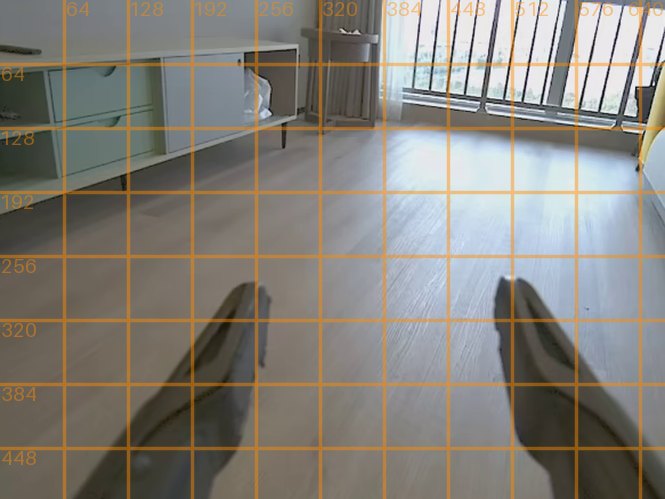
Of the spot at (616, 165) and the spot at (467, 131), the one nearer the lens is the spot at (616, 165).
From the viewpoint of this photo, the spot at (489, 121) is 11 feet away.
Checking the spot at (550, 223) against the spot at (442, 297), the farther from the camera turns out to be the spot at (550, 223).
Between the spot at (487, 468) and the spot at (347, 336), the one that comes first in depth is the spot at (487, 468).
